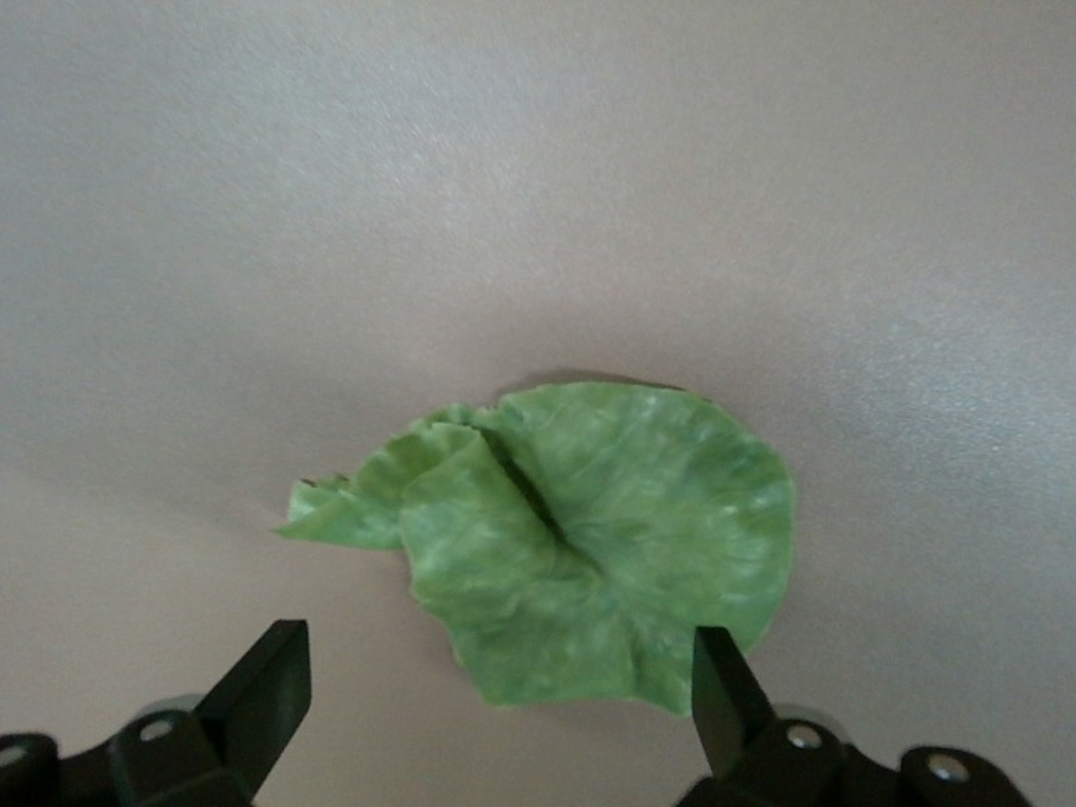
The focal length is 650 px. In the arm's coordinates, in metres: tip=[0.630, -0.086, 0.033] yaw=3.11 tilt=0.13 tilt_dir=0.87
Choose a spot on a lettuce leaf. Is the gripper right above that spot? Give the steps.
Lettuce leaf: pixel (572, 538)
Where the gripper would land: (515, 606)
Gap right in the picture ≈ 0.016 m
Gap up in the picture ≈ 0.020 m
Picture right, in the arm's axes = (cos(yaw), sin(yaw)) = (cos(3.11), sin(3.11)) = (-1.000, 0.032)
Picture up, in the arm's axes = (-sin(yaw), cos(yaw)) = (-0.032, -1.000)
Move = gap right × picture right + gap up × picture up = 0.016 × (-1.000, 0.032) + 0.020 × (-0.032, -1.000) = (-0.017, -0.019) m
Goal = tip + move = (0.630, -0.086) + (-0.017, -0.019) = (0.613, -0.105) m
Distance to move = √((-0.017)² + (-0.019)²) = 0.025 m
Lined up (within 0.02 m)? 0.025 ≥ 0.02, so no
